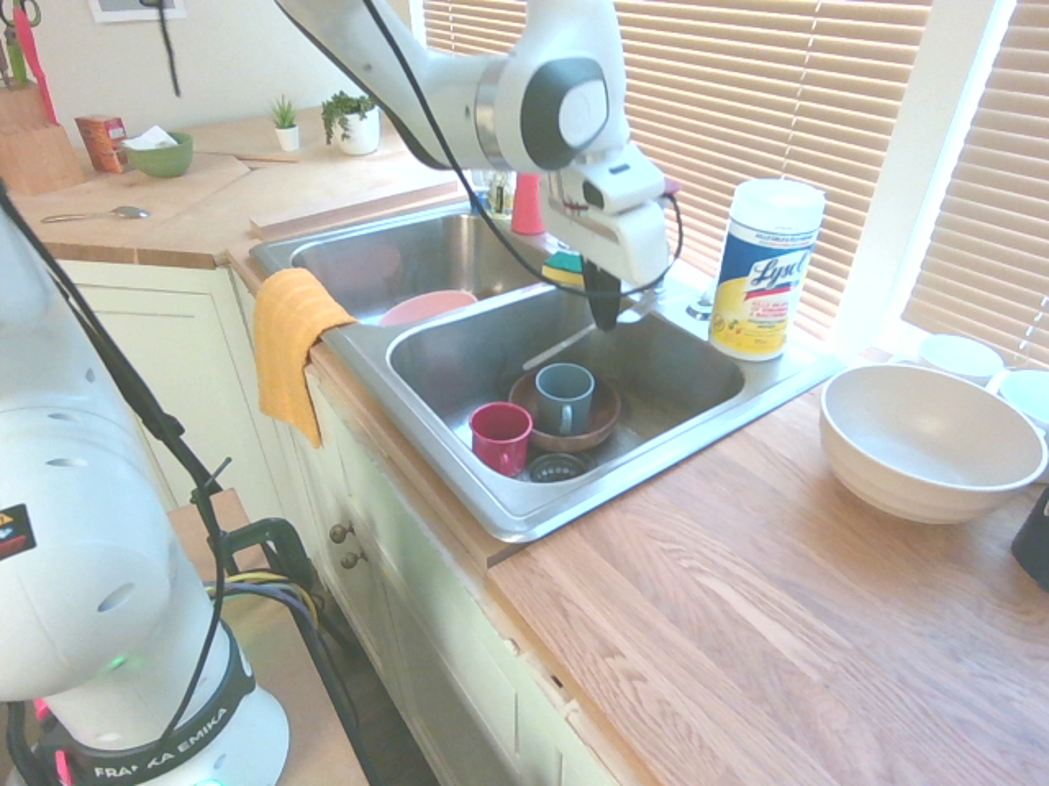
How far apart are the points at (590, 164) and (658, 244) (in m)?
0.098
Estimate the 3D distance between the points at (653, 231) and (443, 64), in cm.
23.6
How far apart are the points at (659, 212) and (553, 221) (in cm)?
16.8
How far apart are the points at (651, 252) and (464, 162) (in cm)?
19.2
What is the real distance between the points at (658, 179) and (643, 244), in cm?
6.0
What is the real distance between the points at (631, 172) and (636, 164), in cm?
1.4
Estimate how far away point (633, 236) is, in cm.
59.5
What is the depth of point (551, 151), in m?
0.513
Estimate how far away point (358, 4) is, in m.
0.374
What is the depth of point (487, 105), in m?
0.511
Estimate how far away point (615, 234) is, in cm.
62.6
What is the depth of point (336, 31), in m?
0.431
